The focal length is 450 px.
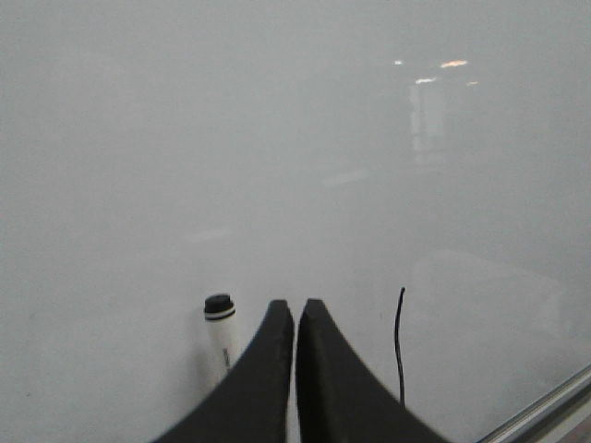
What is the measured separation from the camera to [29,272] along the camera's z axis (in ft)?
0.644

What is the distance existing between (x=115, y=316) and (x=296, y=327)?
85mm

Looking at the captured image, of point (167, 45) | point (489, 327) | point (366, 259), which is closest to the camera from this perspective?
point (167, 45)

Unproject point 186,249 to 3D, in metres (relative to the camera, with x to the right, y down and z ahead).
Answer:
(-0.055, 0.024, 0.231)

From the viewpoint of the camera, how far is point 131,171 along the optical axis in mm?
217

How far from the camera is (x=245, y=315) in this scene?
249 mm

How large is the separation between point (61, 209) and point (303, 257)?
0.424 feet

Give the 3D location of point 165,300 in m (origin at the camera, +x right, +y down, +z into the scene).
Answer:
(-0.065, 0.048, 0.226)

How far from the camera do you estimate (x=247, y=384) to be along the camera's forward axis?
7.5 centimetres

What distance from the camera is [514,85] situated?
37.5cm

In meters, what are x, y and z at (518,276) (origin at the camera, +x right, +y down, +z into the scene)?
(0.183, 0.060, 0.378)

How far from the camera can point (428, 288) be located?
322 mm

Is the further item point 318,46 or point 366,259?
point 366,259

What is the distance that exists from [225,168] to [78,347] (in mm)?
109

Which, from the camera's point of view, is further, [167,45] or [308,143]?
[308,143]

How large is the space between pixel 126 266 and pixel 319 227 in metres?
0.111

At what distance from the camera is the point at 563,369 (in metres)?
0.424

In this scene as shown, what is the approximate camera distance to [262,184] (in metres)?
0.253

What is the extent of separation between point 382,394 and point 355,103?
23.3cm

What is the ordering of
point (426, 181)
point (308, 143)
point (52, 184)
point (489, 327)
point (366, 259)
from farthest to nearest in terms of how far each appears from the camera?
point (489, 327)
point (426, 181)
point (366, 259)
point (308, 143)
point (52, 184)

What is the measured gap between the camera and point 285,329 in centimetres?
9.5

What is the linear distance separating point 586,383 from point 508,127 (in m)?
0.278

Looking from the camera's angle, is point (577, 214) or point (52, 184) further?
point (577, 214)
